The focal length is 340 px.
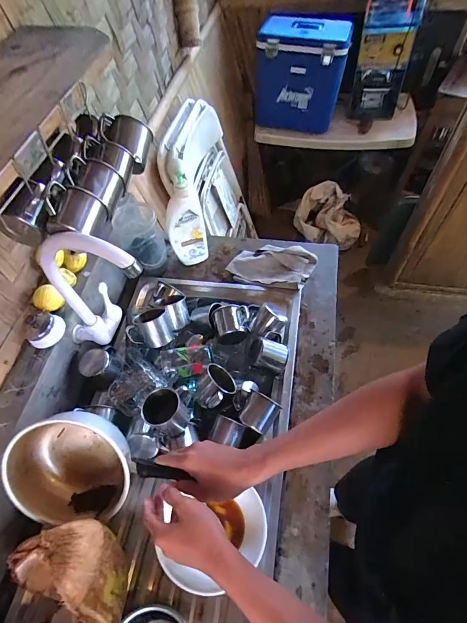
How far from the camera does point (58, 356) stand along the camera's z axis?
627 mm

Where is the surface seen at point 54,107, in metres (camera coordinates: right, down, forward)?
(-0.248, -0.276, 0.498)

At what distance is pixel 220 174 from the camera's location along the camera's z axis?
52.91 inches

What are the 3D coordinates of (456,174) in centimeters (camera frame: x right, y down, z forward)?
(81.4, -48.7, 131.4)

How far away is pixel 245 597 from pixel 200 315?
1.708 feet

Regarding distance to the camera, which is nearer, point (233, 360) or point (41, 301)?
point (41, 301)

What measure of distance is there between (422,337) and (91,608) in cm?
172.4

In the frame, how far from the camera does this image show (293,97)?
161.4 cm

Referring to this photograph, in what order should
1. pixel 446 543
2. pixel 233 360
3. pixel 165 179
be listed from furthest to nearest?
pixel 165 179
pixel 233 360
pixel 446 543

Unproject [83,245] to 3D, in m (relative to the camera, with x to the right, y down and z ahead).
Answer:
(-0.199, -0.083, 0.453)

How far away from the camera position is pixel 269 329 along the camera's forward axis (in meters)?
0.715

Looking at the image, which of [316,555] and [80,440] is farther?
[80,440]

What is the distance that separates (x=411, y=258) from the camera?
164.6cm

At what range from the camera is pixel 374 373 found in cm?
167.1

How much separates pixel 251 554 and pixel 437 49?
7.801ft

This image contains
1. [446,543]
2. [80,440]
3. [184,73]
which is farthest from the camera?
[184,73]

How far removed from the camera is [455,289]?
1.732 metres

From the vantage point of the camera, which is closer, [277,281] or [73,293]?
[73,293]

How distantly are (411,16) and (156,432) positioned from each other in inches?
74.56

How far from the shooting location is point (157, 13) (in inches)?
47.48

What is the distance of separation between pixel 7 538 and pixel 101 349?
36.5cm

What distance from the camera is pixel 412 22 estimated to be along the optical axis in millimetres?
1551

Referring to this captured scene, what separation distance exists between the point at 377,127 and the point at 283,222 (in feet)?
1.950
